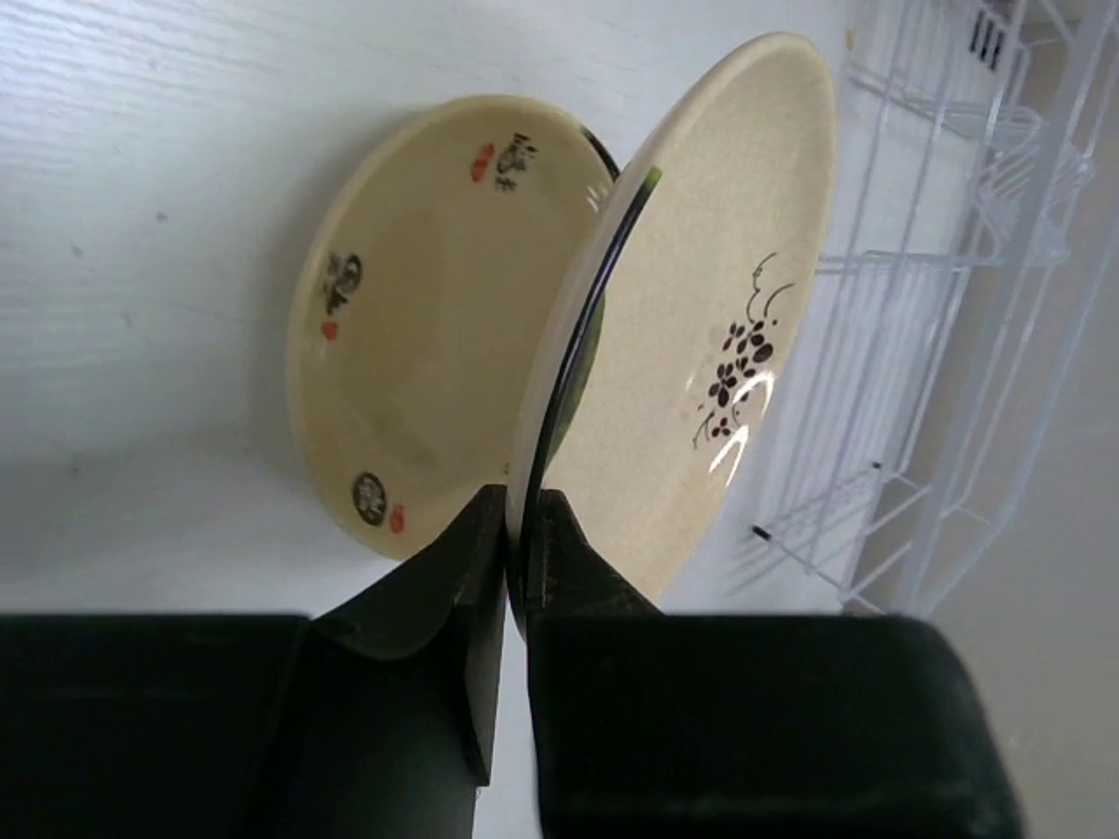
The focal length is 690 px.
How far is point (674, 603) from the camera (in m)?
0.446
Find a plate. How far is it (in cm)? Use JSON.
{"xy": [444, 249], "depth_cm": 22.6}
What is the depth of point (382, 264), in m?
0.205
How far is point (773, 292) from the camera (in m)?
0.216
